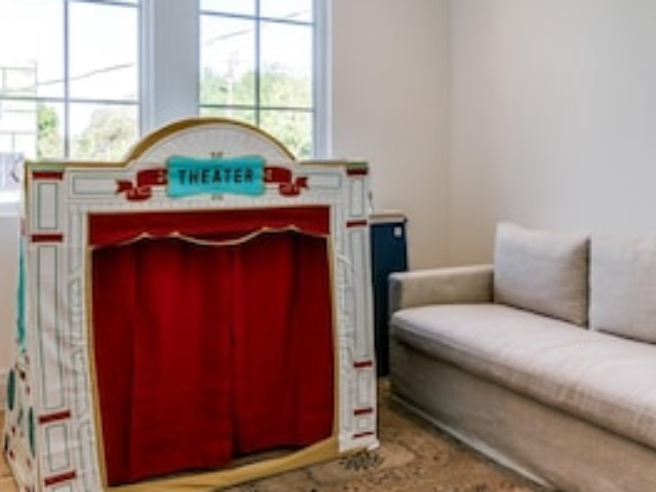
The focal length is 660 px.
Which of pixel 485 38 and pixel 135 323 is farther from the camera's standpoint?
pixel 485 38

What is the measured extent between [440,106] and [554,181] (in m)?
1.05

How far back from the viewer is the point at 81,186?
2220 millimetres

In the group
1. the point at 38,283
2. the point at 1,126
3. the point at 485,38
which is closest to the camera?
the point at 38,283

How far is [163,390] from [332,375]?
67cm

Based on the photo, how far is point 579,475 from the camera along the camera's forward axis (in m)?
2.33

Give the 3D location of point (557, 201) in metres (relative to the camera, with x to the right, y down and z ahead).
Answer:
(1.24, -0.26, 3.52)

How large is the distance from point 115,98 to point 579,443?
8.74 ft

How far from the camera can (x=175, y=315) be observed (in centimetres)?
247

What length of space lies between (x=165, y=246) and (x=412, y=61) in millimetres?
2371

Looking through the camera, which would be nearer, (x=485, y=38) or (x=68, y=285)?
(x=68, y=285)

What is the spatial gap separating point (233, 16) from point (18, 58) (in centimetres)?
113

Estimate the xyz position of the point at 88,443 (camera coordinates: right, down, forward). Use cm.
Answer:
(-78, 63, 232)

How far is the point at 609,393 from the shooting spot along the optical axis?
7.07ft

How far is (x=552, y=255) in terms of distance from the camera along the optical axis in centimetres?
305

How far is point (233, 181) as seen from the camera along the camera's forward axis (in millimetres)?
2457

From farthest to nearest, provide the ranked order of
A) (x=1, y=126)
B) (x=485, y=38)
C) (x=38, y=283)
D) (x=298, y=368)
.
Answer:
(x=485, y=38), (x=1, y=126), (x=298, y=368), (x=38, y=283)

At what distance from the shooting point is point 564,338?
2683mm

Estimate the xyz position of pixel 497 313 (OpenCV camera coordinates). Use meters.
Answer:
(0.79, 0.29, 3.10)

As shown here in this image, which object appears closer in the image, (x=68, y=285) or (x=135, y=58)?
(x=68, y=285)

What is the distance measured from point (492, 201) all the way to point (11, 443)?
8.97 feet

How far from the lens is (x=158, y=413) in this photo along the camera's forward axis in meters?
2.46

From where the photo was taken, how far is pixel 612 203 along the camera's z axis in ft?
10.5
